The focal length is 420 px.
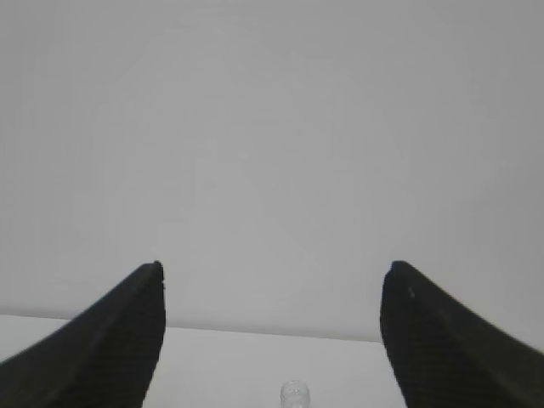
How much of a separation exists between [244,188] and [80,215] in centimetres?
31.0

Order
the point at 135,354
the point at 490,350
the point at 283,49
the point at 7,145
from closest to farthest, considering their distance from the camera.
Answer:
the point at 490,350 → the point at 135,354 → the point at 283,49 → the point at 7,145

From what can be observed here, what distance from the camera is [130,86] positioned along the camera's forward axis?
640 millimetres

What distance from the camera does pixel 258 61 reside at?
0.593m

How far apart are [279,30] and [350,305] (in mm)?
459

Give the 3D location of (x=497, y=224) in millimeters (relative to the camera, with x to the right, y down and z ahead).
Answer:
(330, 53, 619)

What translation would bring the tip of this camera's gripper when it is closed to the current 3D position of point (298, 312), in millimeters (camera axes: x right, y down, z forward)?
(45, 195, 622)

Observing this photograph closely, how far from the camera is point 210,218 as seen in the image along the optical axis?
2.302 feet

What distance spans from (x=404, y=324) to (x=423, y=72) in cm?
52.4

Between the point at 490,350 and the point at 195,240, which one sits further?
the point at 195,240

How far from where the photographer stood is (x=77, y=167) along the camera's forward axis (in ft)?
2.331

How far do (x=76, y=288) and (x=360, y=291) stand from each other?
1.764ft

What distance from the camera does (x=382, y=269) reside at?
68.0 cm

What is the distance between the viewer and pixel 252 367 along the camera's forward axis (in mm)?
676

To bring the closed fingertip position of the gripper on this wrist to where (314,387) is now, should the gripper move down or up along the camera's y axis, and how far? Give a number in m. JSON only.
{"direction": "down", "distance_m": 0.271}

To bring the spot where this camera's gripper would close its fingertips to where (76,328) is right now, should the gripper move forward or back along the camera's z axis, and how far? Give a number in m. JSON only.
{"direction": "back", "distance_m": 0.038}

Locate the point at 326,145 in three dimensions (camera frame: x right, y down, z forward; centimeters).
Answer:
(7.9, -6.4, 62.0)

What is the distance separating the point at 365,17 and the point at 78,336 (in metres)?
0.556

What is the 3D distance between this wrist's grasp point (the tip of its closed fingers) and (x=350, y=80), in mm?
504

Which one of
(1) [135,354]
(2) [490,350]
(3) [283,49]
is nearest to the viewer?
(2) [490,350]

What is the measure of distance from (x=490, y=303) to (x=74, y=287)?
2.434 ft

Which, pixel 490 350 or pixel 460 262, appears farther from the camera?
pixel 460 262

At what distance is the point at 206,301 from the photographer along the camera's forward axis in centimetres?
76.9

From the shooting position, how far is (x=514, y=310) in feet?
2.182

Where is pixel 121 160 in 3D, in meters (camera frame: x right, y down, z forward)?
(-0.250, -0.047, 0.690)

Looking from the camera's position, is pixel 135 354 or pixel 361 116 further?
pixel 361 116

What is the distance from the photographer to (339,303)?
720mm
